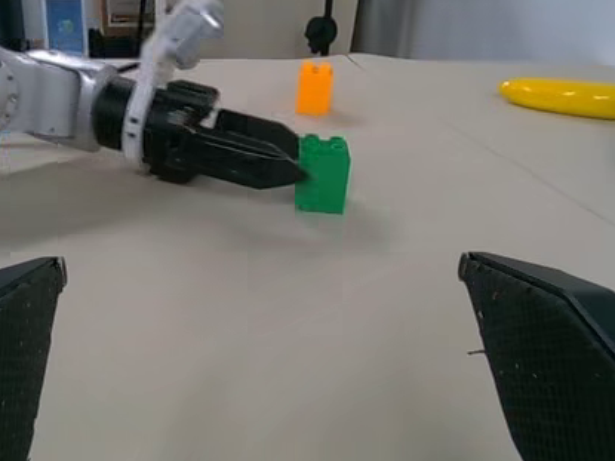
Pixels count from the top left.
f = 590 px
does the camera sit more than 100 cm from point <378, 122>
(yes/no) no
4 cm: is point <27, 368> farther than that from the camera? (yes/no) yes
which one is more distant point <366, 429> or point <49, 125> Point <49, 125>, by depth.
